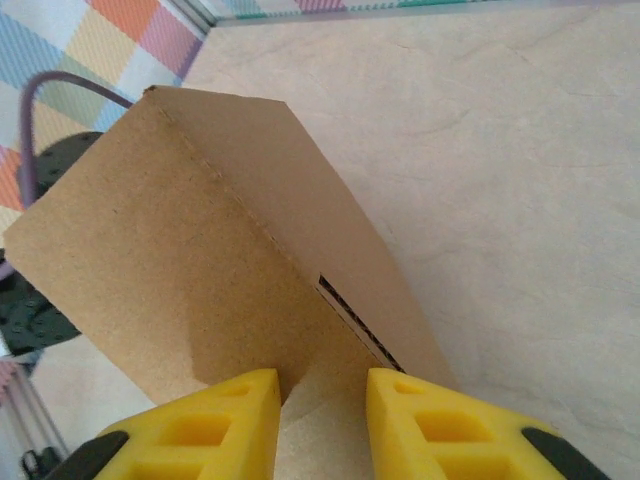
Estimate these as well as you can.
The spot at pixel (x=190, y=165) is at a depth of 3.0 inches.
The picture puts the spot at pixel (x=280, y=428) at a depth of 3.8 inches.
Of the pair the spot at pixel (x=396, y=208) and the spot at pixel (x=600, y=305), the one farther out is the spot at pixel (x=396, y=208).
In camera coordinates, the spot at pixel (x=529, y=348) has a depth of 11.5 inches.
The camera sees the spot at pixel (x=407, y=269) at a depth of 14.4 inches.
The camera is separated from the spot at pixel (x=210, y=183) by 3.0 inches.
Going straight from the spot at pixel (x=600, y=305) to the spot at pixel (x=396, y=208) covers 7.3 inches.
Measured in 3D, the distance from the spot at pixel (x=210, y=183) to the spot at pixel (x=190, y=165) is 0.2 inches.
